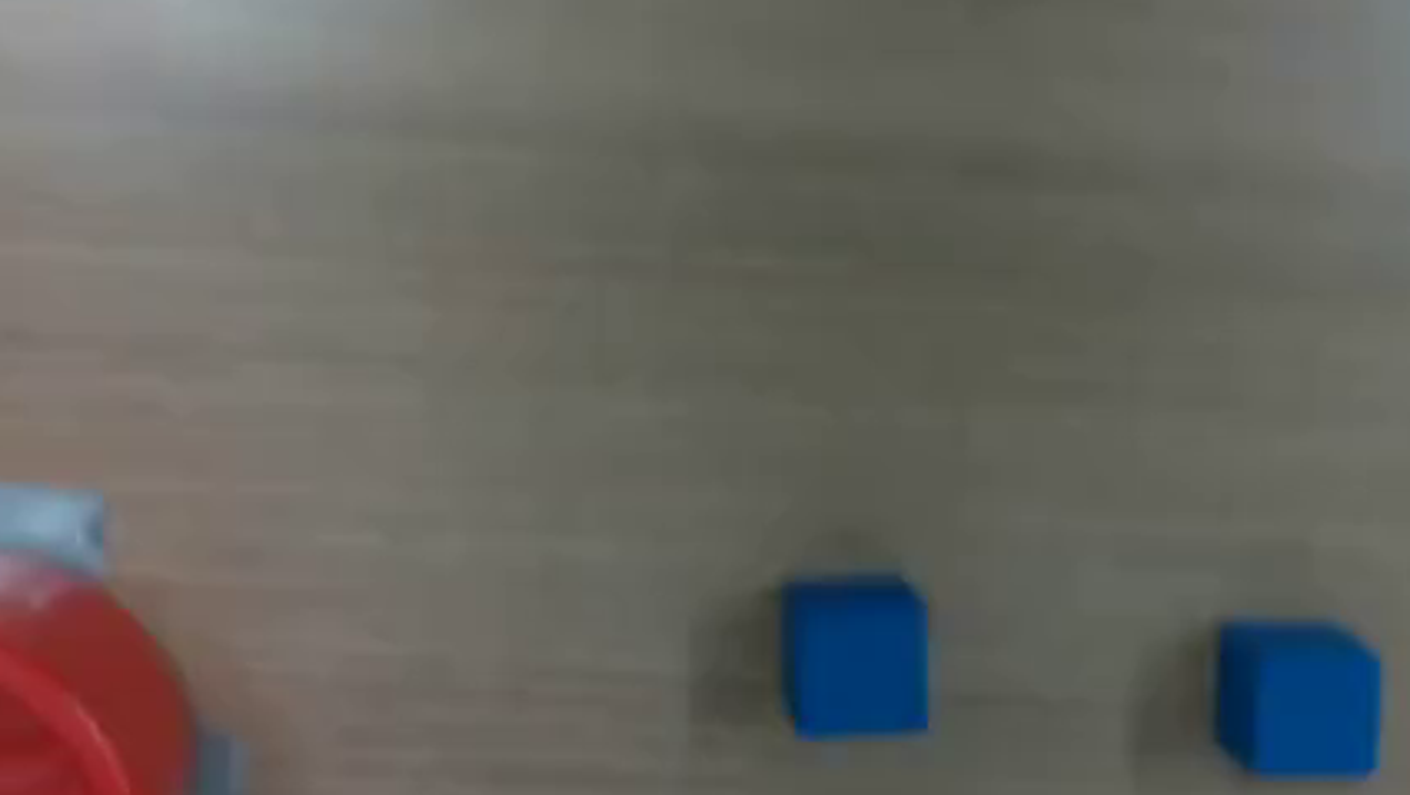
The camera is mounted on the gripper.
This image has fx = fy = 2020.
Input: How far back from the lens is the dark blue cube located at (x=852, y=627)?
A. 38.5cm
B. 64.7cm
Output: A.
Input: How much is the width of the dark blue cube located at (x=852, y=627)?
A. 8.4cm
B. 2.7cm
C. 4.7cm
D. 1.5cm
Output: B.
